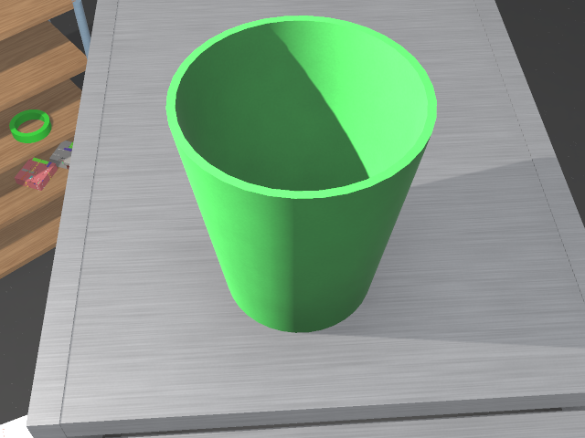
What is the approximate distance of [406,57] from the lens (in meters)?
0.265

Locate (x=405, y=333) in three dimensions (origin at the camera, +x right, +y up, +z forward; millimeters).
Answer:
(46, -47, 309)

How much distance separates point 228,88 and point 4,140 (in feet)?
5.916

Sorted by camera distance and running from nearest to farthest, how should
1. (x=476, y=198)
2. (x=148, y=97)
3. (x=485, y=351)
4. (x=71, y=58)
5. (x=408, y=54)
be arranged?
(x=408, y=54)
(x=485, y=351)
(x=476, y=198)
(x=148, y=97)
(x=71, y=58)

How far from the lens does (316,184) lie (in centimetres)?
33.1

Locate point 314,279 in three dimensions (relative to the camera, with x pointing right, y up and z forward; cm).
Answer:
(0.8, -2.2, 26.9)

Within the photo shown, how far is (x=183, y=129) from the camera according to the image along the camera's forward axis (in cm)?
25.7

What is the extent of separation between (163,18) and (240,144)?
17.2 centimetres

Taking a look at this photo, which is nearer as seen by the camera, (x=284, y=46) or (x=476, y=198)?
(x=284, y=46)

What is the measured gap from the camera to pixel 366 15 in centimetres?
44.6

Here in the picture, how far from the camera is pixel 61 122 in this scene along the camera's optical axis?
1.975 meters

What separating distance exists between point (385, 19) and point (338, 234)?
236 millimetres

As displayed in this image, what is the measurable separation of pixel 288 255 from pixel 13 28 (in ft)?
5.223

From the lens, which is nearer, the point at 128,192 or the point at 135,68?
the point at 128,192

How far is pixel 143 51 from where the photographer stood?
0.424 meters

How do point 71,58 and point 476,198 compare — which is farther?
point 71,58

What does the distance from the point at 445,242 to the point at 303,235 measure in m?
0.117

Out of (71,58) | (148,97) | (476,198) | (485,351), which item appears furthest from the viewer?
(71,58)

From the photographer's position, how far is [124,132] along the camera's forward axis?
383mm

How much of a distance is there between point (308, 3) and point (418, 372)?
24.9 cm

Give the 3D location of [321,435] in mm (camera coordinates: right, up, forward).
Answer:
(11, -85, 296)

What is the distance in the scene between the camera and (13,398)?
187.9 cm

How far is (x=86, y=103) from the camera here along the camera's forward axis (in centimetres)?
39.6
